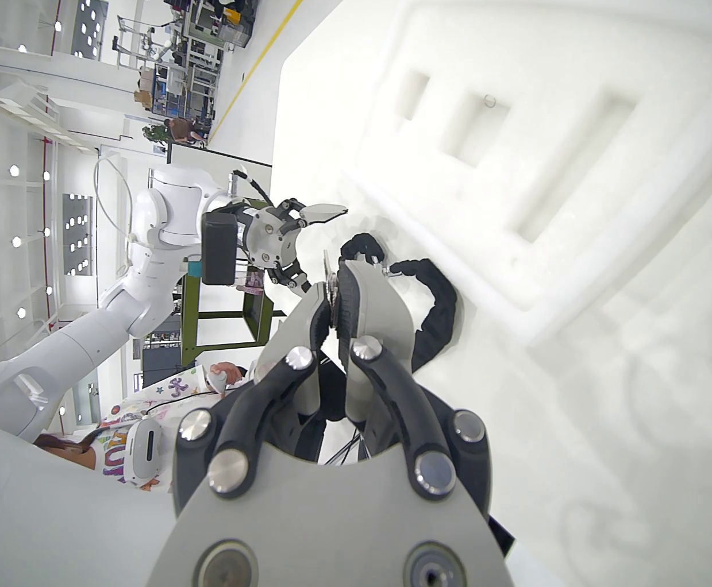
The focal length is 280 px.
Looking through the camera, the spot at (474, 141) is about 22.2 cm away.
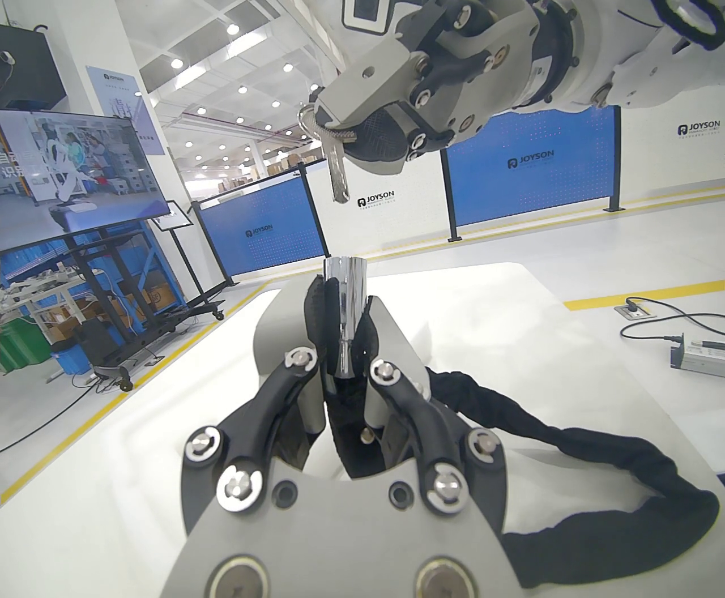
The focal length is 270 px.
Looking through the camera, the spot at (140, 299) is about 225.7 cm away.
